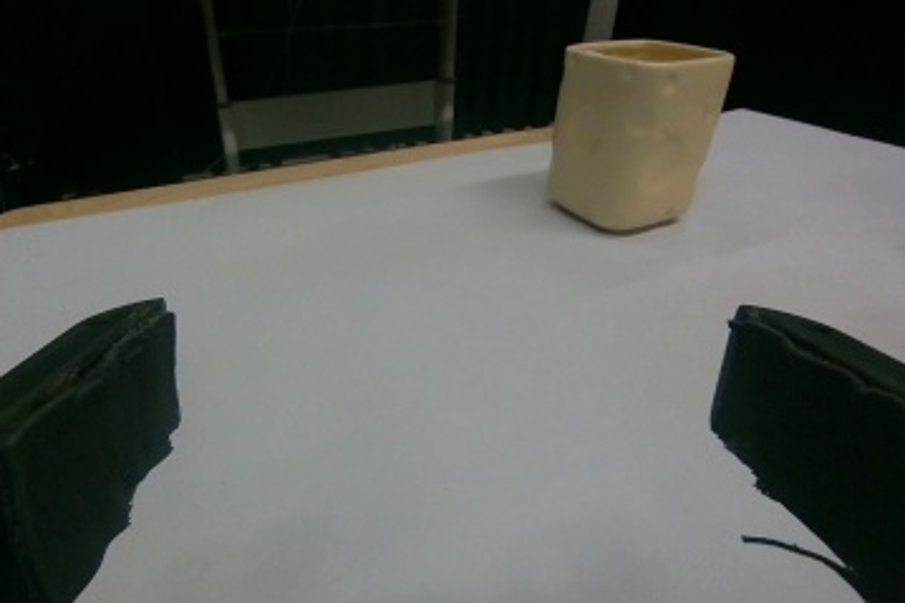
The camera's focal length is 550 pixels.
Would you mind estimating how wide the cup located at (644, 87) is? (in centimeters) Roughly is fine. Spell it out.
ten centimetres
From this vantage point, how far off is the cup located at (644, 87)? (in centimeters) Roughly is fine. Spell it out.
thirty-two centimetres
